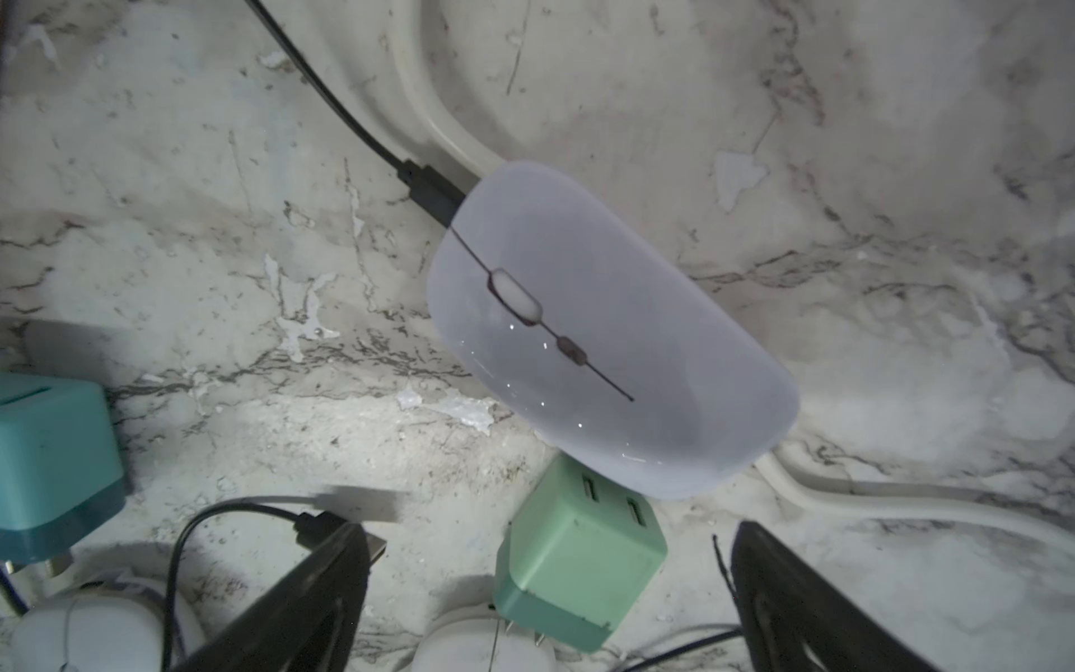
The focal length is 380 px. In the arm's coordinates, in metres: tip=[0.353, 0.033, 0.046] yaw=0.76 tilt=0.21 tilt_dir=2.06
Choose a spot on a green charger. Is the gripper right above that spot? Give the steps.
Green charger: pixel (577, 575)
Spot straight below the gripper: (539, 506)
Gap right in the picture ≈ 0.011 m
Gap up in the picture ≈ -0.019 m
Picture right, in the arm's axes = (cos(yaw), sin(yaw)) = (cos(0.76), sin(0.76)) = (0.725, 0.689)
Picture up, in the arm's axes = (-sin(yaw), cos(yaw)) = (-0.689, 0.725)
Move = gap right * picture right + gap up * picture up = 0.011 * (0.725, 0.689) + (-0.019) * (-0.689, 0.725) = (0.021, -0.006) m
Target = tip + move = (0.353, 0.033) + (0.021, -0.006) = (0.374, 0.027) m
Length of the move = sqrt(0.021^2 + (-0.006)^2) = 0.022 m
Lined up (within 0.02 m)? 0.022 >= 0.02, so no
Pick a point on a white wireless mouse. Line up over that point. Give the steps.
White wireless mouse: pixel (605, 330)
Spot straight below the gripper: (539, 506)
Gap right in the picture ≈ 0.015 m
Gap up in the picture ≈ 0.051 m
Picture right, in the arm's axes = (cos(yaw), sin(yaw)) = (cos(0.76), sin(0.76)) = (0.725, 0.689)
Picture up, in the arm's axes = (-sin(yaw), cos(yaw)) = (-0.689, 0.725)
Move = gap right * picture right + gap up * picture up = 0.015 * (0.725, 0.689) + 0.051 * (-0.689, 0.725) = (-0.024, 0.047) m
Target = tip + move = (0.353, 0.033) + (-0.024, 0.047) = (0.329, 0.080) m
Length of the move = sqrt((-0.024)^2 + 0.047^2) = 0.053 m
Lined up to begin with (within 0.02 m)? 0.053 >= 0.02, so no
